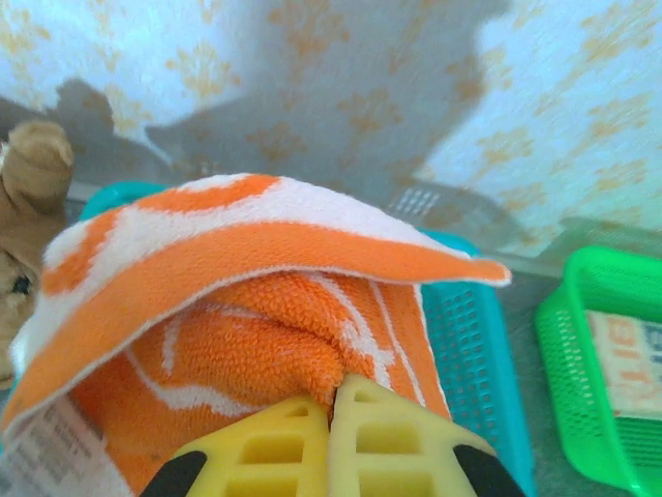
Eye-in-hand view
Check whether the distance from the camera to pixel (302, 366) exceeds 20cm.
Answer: No
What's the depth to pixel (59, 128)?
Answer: 30.7cm
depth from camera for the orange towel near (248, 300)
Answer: 8.5cm
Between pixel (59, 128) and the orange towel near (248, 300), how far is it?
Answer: 30.7cm
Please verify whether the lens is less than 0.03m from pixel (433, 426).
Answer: No
